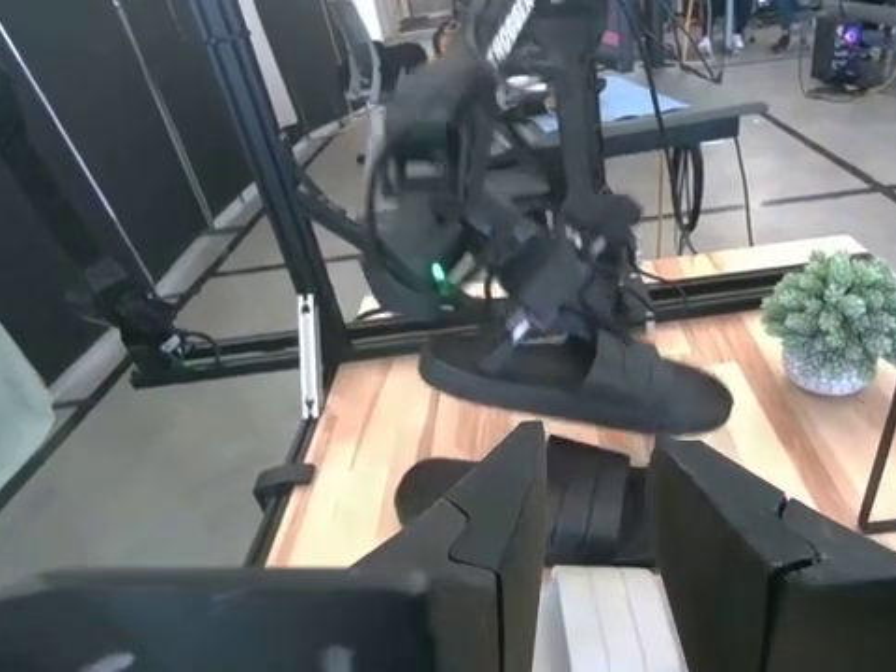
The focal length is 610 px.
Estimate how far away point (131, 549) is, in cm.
172.2
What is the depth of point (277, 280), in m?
3.067
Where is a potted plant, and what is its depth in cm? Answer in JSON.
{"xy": [844, 310], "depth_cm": 56.8}
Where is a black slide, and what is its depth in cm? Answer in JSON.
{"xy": [600, 532], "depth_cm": 47.7}
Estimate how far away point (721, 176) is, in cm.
361.7
